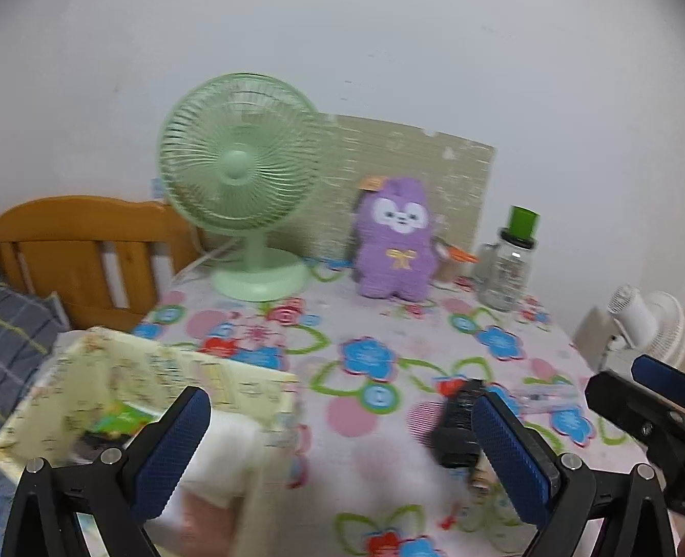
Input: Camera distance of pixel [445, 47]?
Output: 44.9 cm.
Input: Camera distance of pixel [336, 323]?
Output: 44.2 cm.
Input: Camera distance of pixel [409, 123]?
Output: 52.3 cm.
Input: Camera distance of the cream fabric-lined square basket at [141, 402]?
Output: 23.5 cm.
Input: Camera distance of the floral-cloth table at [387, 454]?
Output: 25.8 cm.
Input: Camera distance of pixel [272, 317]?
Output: 43.9 cm.
